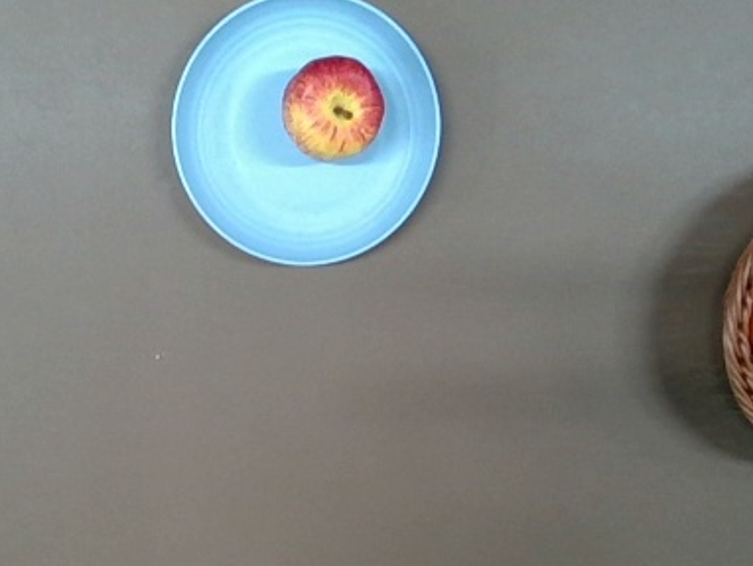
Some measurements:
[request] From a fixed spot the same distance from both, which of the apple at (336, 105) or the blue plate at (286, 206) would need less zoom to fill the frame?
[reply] The blue plate
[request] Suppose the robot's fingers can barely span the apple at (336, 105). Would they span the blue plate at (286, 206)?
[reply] No
